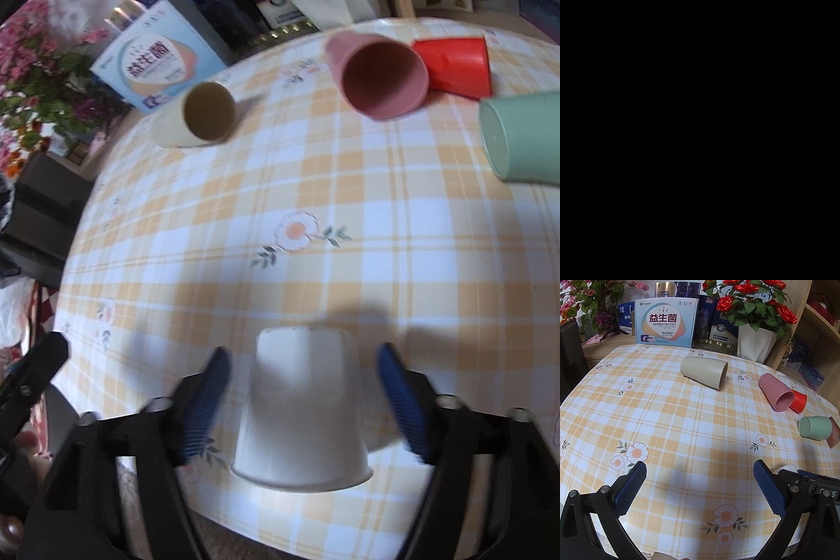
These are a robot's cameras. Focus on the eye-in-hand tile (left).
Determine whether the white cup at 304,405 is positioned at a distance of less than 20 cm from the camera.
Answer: Yes.
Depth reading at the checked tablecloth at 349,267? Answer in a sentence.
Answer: I'd estimate 15.4 cm.
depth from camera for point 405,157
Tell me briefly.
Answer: Around 15.8 cm.
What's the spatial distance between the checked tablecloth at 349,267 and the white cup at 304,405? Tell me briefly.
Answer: About 9.1 cm, straight-line.
